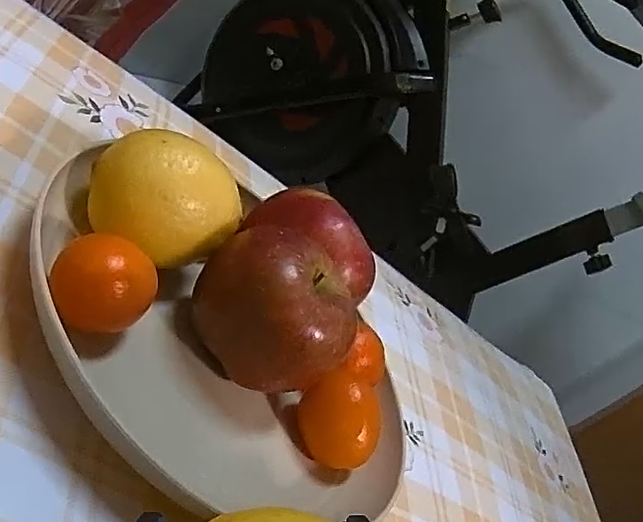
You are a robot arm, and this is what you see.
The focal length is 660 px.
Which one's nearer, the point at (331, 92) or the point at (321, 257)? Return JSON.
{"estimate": "point at (321, 257)"}
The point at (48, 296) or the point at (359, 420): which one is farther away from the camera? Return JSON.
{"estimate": "point at (359, 420)"}
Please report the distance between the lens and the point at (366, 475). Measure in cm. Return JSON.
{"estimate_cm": 28.4}
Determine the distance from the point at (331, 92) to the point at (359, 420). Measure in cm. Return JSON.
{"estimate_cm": 112.9}
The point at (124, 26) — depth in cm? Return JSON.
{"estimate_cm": 93.8}
